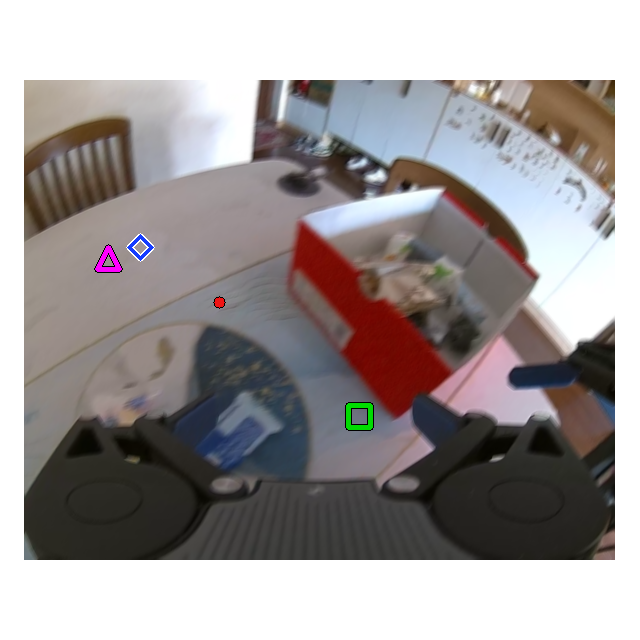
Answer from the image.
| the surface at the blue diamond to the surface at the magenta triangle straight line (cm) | 5.1 |
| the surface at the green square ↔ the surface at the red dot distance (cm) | 20.7 |
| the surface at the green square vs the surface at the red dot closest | surface at the green square |
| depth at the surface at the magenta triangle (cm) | 34.9 |
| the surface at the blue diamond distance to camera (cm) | 37.2 |
